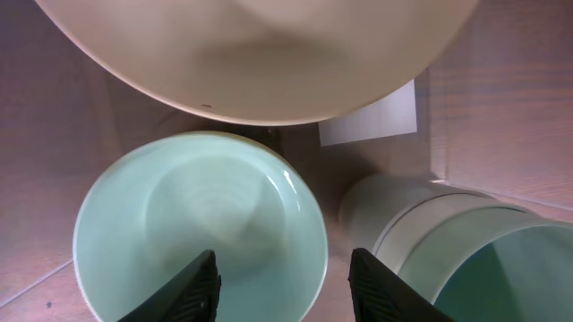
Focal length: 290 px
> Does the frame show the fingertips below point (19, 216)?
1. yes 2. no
1.
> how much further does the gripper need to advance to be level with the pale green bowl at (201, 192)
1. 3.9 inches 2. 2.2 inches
1.
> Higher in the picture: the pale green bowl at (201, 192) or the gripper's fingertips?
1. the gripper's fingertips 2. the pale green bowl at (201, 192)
2.
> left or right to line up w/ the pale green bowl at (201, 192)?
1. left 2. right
1.
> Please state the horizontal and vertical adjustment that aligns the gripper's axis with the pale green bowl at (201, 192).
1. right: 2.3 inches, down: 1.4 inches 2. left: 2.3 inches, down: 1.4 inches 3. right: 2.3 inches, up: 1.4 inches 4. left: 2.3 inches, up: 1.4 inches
2.
